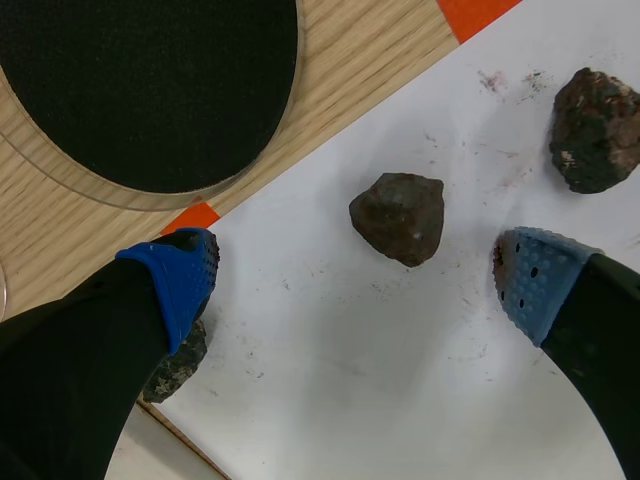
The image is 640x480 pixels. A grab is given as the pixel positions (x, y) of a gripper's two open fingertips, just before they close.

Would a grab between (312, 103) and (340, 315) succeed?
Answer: No

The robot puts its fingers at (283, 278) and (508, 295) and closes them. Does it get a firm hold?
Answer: No

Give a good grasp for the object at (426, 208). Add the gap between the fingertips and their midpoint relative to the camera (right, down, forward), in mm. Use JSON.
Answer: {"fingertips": [[313, 212], [475, 216]], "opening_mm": 45, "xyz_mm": [20, -9, 110]}

